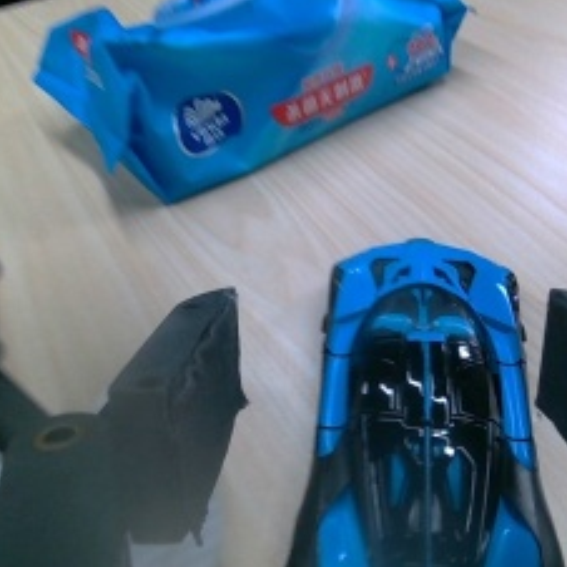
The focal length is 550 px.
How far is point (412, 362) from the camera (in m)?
0.159
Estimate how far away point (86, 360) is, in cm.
20.7
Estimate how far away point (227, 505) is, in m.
0.168
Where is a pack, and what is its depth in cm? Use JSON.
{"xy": [252, 79], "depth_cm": 25.0}
